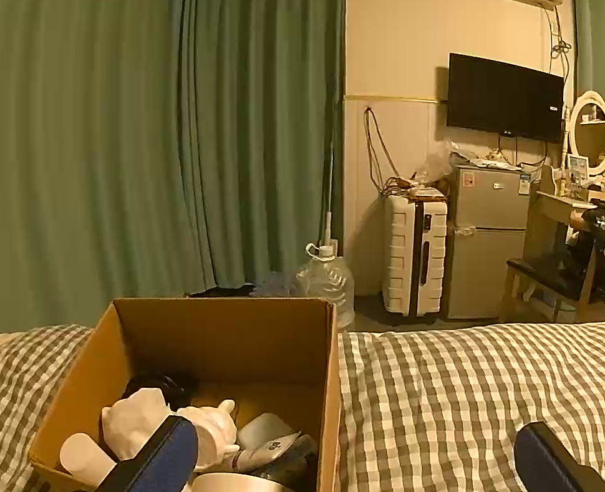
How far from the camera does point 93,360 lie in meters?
0.32

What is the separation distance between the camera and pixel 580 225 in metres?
1.16

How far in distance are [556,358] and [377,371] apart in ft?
0.77

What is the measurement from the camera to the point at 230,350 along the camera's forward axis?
0.37 meters

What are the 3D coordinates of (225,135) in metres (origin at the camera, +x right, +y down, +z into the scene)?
(-0.423, -0.606, 2.006)

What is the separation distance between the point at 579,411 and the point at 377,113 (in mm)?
2043

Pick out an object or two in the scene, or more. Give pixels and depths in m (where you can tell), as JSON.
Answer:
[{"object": "white suitcase", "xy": [413, 260], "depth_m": 1.877}, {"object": "open cardboard box", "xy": [65, 415], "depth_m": 0.265}, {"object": "water jug", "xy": [327, 279]}, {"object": "checked cover", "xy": [483, 390], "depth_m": 0.355}, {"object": "tape roll", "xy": [232, 490], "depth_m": 0.217}]

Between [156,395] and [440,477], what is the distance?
0.867 ft

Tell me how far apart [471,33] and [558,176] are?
40.19 inches

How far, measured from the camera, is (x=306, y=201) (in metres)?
2.14

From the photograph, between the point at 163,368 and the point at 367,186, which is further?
the point at 367,186

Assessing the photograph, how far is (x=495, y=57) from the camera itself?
1981mm

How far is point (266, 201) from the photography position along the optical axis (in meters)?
2.15

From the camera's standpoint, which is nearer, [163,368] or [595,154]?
[163,368]

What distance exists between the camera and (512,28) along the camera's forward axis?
1922mm

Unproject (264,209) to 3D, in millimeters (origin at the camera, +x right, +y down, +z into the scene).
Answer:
(-216, -205, 2156)

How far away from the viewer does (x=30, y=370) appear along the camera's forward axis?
0.40 metres
